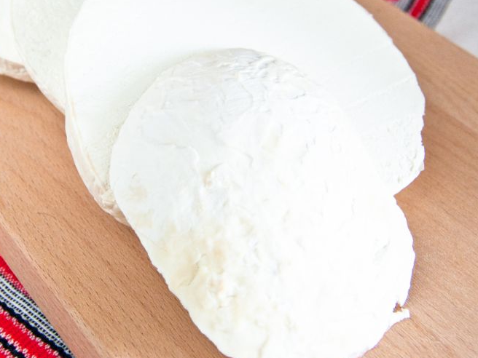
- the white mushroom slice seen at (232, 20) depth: 480 mm
